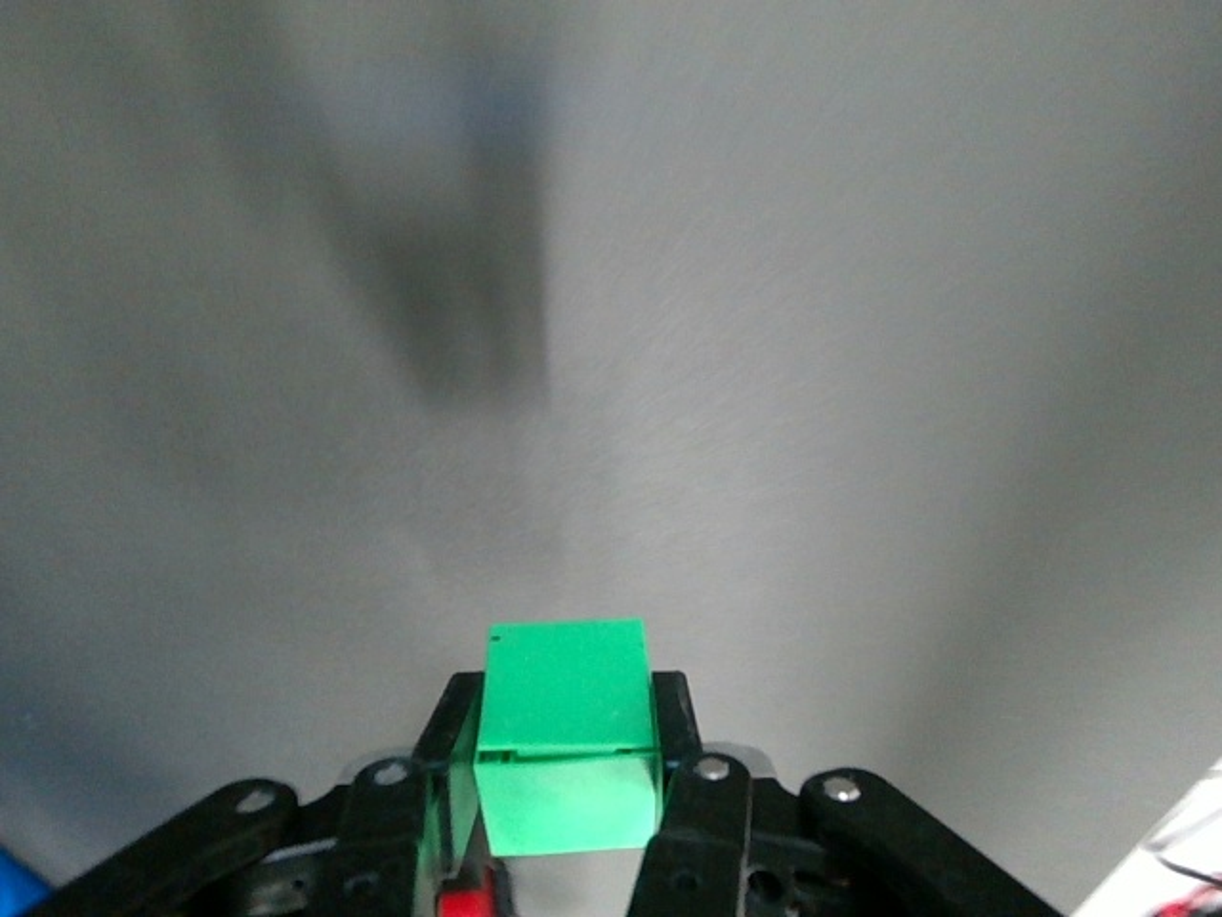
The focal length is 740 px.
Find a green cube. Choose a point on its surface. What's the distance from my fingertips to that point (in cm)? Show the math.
Where the fingertips would meet: pixel (570, 746), depth ≈ 16.4 cm
Green cube: pixel (566, 749), depth ≈ 13.6 cm
Ahead = object depth - fingertip depth = 13.6 - 16.4 = -2.8 cm
Right of the fingertips ≈ 0.1 cm
Down from the fingertips ≈ -1.0 cm
Distance = √(ahead² + right² + down²) = √((-2.8)² + 0.1² + (-1.0)²) = 3.0 cm
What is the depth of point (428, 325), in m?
0.198
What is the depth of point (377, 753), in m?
0.307
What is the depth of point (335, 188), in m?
0.175
